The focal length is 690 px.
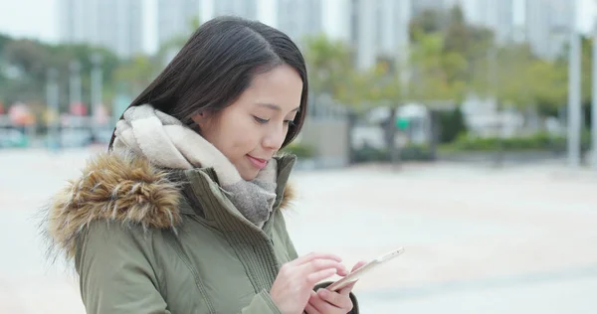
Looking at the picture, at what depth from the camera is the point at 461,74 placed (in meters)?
35.5

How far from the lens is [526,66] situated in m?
30.6

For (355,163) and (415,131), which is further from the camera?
(415,131)

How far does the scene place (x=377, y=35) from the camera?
4578 cm

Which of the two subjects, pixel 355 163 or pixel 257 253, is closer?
pixel 257 253

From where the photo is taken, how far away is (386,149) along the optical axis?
82.7ft

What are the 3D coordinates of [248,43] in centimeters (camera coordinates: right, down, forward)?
(-10, -22, 133)

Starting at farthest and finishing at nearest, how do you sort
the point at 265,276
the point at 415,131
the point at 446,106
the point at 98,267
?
the point at 415,131 > the point at 446,106 > the point at 265,276 > the point at 98,267

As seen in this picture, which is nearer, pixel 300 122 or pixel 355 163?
pixel 300 122

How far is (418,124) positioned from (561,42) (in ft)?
47.8

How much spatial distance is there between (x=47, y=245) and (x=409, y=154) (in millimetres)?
25371

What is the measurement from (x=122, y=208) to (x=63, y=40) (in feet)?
221

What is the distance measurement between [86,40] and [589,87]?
160ft

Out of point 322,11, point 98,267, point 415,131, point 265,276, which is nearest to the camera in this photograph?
point 98,267

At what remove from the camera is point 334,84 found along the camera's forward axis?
27.5 metres

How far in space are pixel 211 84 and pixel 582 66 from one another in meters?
31.9

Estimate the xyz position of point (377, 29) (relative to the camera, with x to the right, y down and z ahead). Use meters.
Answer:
(5.24, -8.47, 46.03)

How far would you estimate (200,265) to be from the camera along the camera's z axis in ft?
4.17

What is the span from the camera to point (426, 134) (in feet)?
100

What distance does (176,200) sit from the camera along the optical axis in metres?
1.27

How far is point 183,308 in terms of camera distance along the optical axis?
123 cm

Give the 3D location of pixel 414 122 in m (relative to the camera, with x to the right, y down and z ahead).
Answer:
(6.19, -1.83, 37.12)

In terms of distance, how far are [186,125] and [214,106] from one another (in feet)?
0.23
